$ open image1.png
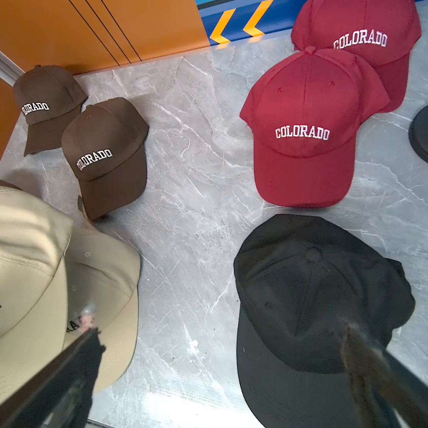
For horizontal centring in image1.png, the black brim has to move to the left.
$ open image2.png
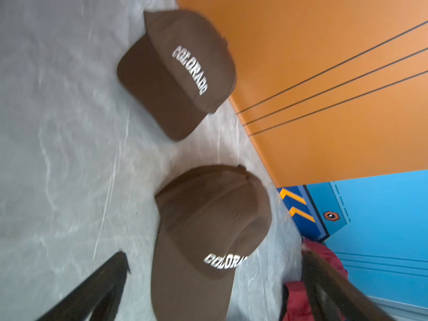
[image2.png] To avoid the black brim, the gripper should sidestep right.
